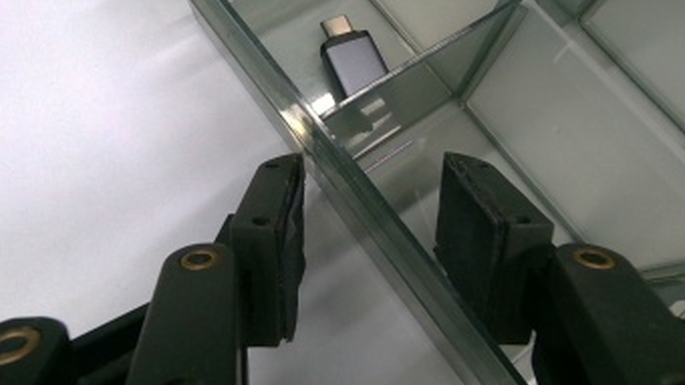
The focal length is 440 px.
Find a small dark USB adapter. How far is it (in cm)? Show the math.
Location: (351, 57)
Edge pixels: (325, 64), (374, 40)
Apparent size = √((374 − 325)² + (64 − 40)²) = 55 px
Actual size ≈ 1.5 cm
Depth = focal length × actual size / apparent size = 440 × 1.5 / 55 = 12.0 cm
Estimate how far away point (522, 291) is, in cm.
6.6
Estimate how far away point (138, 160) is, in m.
0.112
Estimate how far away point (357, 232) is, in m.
0.108
